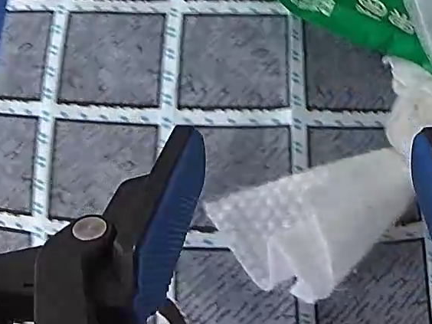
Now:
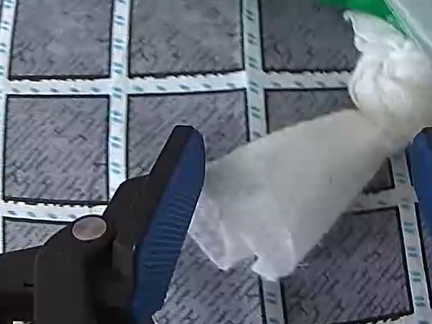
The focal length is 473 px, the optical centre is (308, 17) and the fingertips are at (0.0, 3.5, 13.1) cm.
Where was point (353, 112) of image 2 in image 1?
[388, 150]
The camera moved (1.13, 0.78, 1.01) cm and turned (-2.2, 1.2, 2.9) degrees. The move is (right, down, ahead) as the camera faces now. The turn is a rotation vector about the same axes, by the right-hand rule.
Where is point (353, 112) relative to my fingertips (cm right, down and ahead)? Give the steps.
Same point in image 1: (388, 150)
Lens distortion: too large to triangulate
Depth ≈ 13.3 cm
Right of the camera = (x − centre x) × depth / focal length = (353 − 308) × 13.3 / 473 = 1.3 cm
Down from the camera = (y − centre y) × depth / focal length = (112 − 17) × 13.3 / 473 = 2.7 cm
Offset = (right, down, depth) − fingertips = (1.3, 2.7, 13.3) − (0.0, 3.5, 13.1) = (1.3, -0.8, 0.2) cm
Is that point where the fingertips would close? yes
